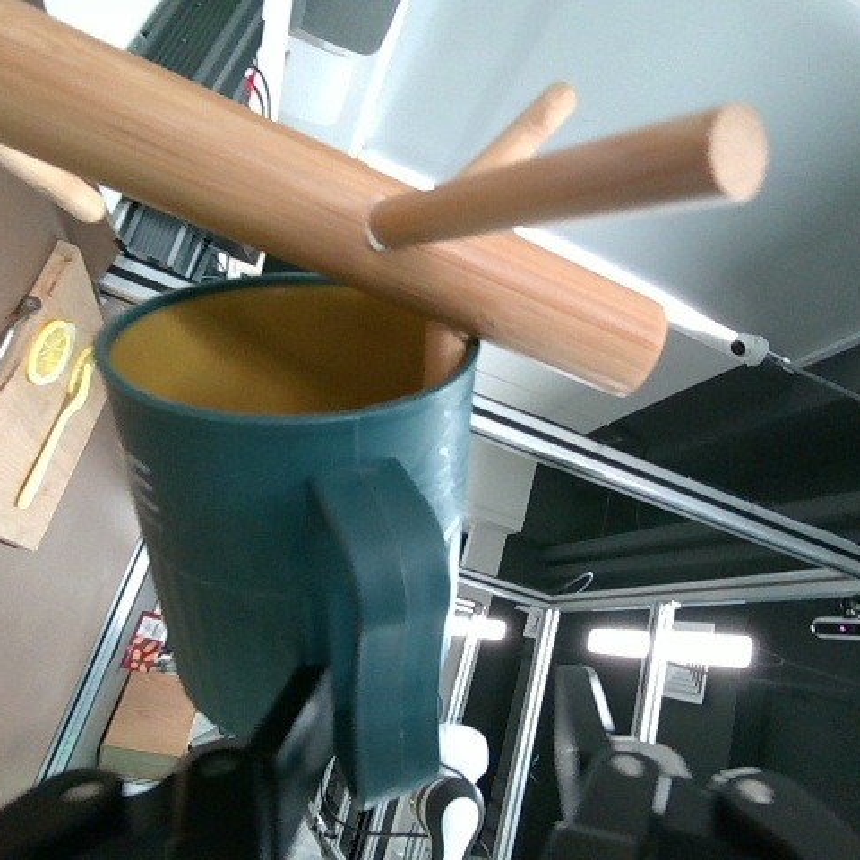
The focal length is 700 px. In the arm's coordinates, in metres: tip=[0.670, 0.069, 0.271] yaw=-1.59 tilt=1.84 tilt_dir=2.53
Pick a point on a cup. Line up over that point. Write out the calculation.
Cup: pixel (298, 464)
Spot straight below the gripper: (255, 658)
Gap right in the picture ~ 0.050 m
Gap up in the picture ~ -0.011 m, after correcting for the viewing angle (in raw pixels, the point is above the landing spot)
Picture right, in the arm's axes = (cos(yaw), sin(yaw)) = (cos(-1.59), sin(-1.59)) = (-0.019, -1.000)
Picture up, in the arm's axes = (-sin(yaw), cos(yaw)) = (1.000, -0.019)
Move = gap right * picture right + gap up * picture up = 0.050 * (-0.019, -1.000) + (-0.011) * (1.000, -0.019) = (-0.012, -0.050) m
Goal = tip + move = (0.670, 0.069) + (-0.012, -0.050) = (0.658, 0.019) m
Distance to move = sqrt((-0.012)**2 + (-0.050)**2) = 0.051 m
Lined up already (within 0.02 m)? 0.051 >= 0.02, so no
